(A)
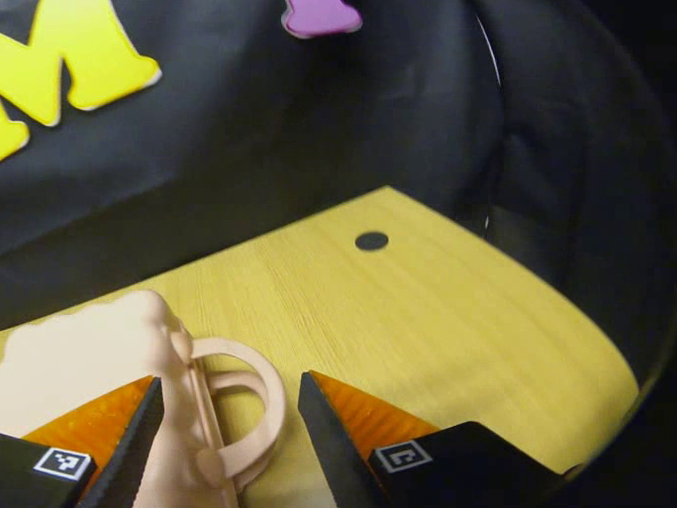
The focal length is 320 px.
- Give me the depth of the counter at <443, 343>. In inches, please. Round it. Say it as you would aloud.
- Twelve inches
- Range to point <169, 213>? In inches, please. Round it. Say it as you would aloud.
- Seventeen inches
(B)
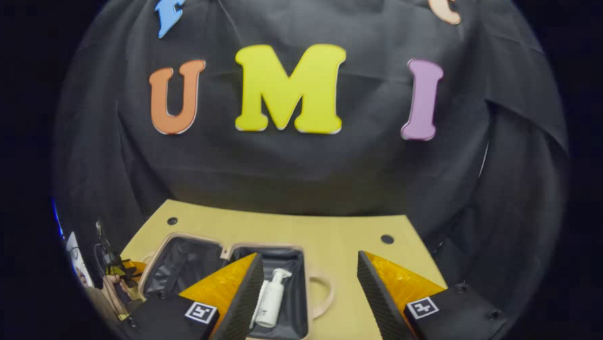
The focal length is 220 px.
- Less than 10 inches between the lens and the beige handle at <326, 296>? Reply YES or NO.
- NO
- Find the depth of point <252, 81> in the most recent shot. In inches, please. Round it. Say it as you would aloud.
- Twenty-five inches
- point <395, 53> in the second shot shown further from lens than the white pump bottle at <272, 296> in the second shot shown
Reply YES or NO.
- YES
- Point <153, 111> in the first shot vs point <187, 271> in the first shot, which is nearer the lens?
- Point <153, 111> in the first shot
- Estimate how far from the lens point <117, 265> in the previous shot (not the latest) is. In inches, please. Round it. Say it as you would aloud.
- Seventeen inches
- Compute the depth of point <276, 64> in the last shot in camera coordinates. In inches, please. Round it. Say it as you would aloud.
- Twenty-four inches
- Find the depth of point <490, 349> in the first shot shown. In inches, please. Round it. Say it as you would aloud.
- Eleven inches
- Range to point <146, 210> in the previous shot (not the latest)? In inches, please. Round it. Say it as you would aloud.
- Sixteen inches
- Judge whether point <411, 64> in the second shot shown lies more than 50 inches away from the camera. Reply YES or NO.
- NO
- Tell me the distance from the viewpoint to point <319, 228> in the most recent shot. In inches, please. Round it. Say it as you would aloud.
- Thirty inches
